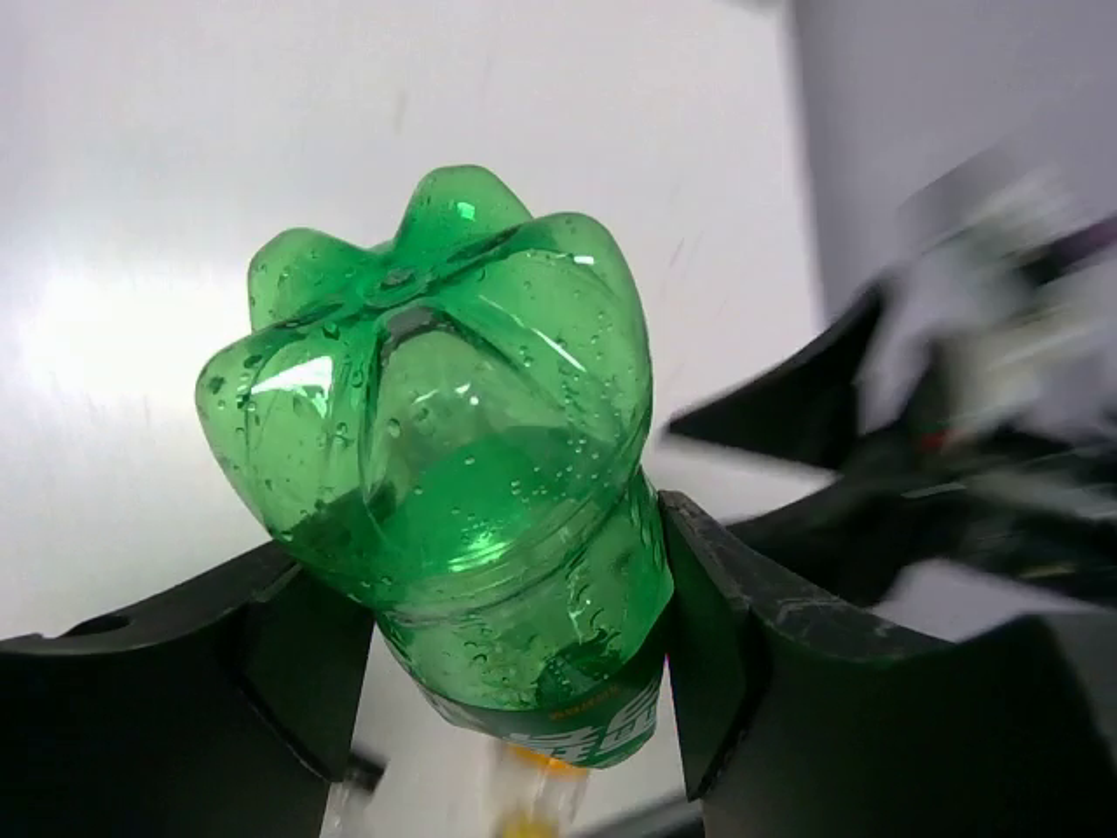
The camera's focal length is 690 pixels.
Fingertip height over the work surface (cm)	26.6
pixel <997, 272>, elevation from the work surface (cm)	30.1
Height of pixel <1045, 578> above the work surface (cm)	28.2
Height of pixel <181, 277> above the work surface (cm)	0.0
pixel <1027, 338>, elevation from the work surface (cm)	30.0
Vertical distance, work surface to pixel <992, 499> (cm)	27.9
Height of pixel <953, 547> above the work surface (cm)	26.6
